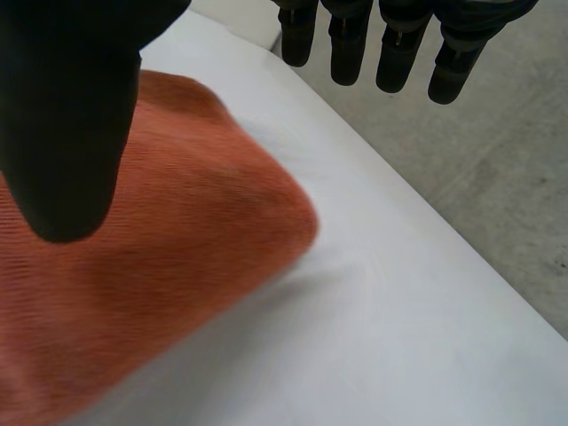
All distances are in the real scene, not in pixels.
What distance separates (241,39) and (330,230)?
637 mm

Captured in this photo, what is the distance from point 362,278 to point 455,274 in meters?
0.214

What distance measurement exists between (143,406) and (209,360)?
1.57 inches

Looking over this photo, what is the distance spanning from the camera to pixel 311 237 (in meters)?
0.313

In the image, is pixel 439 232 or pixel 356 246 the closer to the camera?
pixel 356 246

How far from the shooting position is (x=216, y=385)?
0.178 meters

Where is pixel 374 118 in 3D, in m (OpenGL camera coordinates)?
(0.199, 0.194, -0.741)

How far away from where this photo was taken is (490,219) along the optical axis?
23.73 inches

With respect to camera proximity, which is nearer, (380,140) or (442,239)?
(442,239)

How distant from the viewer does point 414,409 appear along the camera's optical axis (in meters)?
0.239

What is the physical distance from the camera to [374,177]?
1.927 ft

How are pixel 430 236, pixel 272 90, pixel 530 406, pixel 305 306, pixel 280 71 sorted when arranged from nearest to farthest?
pixel 305 306
pixel 530 406
pixel 430 236
pixel 272 90
pixel 280 71

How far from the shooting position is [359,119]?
2.504 feet

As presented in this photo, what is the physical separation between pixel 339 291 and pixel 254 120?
27.7 centimetres

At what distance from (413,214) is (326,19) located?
53.3cm

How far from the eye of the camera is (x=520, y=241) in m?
0.574

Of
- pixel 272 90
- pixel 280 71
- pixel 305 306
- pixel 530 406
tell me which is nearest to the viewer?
pixel 305 306

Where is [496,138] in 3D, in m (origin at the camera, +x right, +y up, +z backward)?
(0.368, 0.123, -0.592)

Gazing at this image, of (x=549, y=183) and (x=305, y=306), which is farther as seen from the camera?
(x=549, y=183)

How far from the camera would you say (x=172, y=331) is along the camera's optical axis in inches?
7.19

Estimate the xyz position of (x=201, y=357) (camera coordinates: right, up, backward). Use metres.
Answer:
(-0.042, -0.078, -0.185)

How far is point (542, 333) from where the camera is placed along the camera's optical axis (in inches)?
19.60

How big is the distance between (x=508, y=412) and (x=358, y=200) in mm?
267
